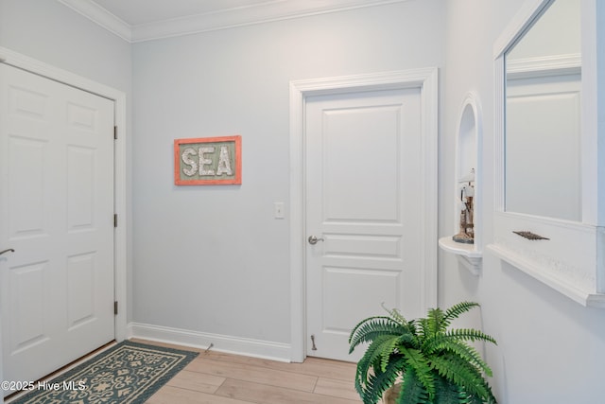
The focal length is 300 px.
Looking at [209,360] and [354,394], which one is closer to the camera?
[354,394]

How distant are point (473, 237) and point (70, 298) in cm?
268

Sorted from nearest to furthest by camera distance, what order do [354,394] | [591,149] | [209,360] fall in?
[591,149] < [354,394] < [209,360]

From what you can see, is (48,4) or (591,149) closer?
(591,149)

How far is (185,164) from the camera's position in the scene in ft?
8.16

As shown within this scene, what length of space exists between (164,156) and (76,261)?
3.39ft

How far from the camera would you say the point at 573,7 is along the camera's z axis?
0.62m

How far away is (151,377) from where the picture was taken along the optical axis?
2.04m

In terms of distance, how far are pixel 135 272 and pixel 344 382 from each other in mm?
1968

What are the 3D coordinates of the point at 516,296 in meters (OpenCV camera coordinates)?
(0.67, 0.30, 0.93)

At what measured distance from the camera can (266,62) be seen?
230cm

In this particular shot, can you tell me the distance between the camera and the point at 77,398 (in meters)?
1.81

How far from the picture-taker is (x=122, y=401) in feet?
5.87

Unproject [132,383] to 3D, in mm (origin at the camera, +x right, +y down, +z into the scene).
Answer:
(-1118, 1196, 1958)

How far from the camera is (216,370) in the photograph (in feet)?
7.01

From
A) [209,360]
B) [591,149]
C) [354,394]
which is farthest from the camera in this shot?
[209,360]

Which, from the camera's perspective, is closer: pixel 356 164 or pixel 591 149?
pixel 591 149

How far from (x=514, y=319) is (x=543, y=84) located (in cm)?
70

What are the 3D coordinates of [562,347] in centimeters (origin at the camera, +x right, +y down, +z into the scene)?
(61, 34, 69)

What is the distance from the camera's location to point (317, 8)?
7.13 feet

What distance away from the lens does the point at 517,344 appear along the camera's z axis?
36.1 inches

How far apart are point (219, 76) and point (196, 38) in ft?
1.30

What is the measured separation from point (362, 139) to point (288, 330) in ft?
5.07
